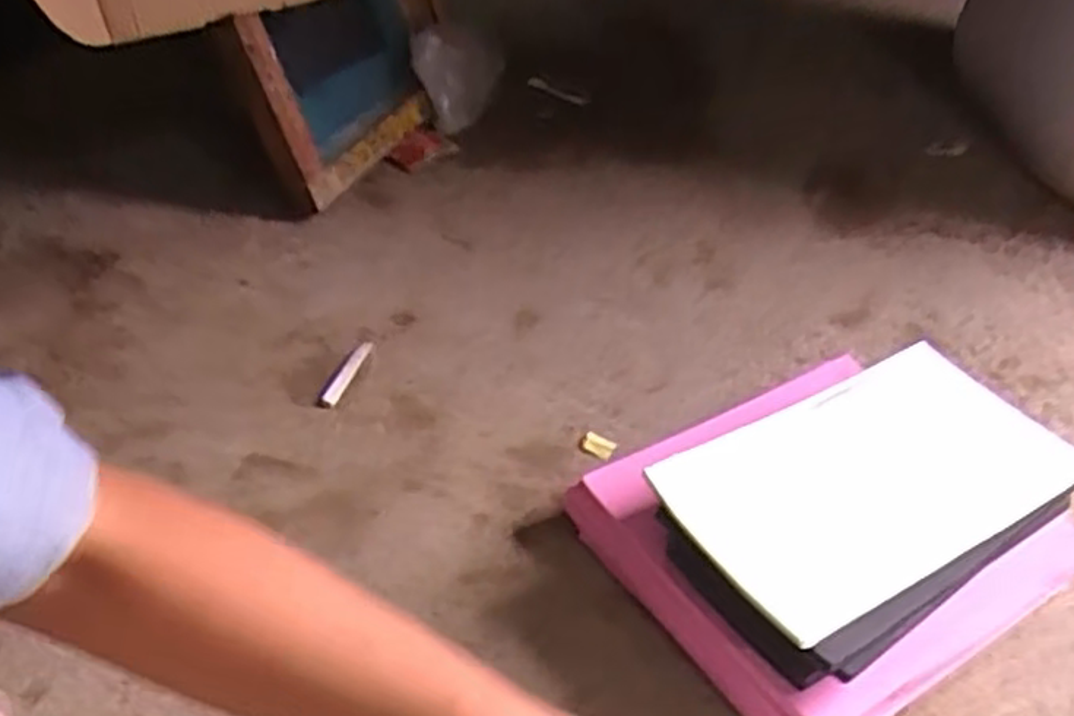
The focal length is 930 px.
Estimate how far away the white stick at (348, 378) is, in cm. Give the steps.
Opposite edges: (367, 341), (322, 408)
Actual span: about 7.3 cm
Span in pixels = sqrt((367 - 322)^2 + (408 - 341)^2) = 81 px
Depth = focal length * actual span / span in pixels = 930 * 7.3 / 81 = 83.8 cm
